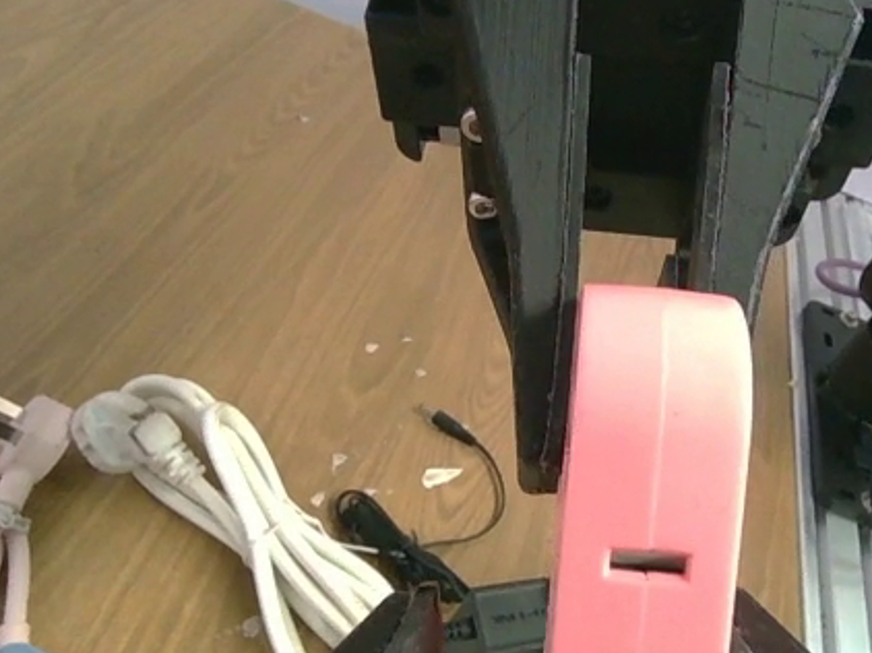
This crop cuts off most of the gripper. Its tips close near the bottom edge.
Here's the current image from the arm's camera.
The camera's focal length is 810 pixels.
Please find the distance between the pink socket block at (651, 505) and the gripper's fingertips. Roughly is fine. 3cm.
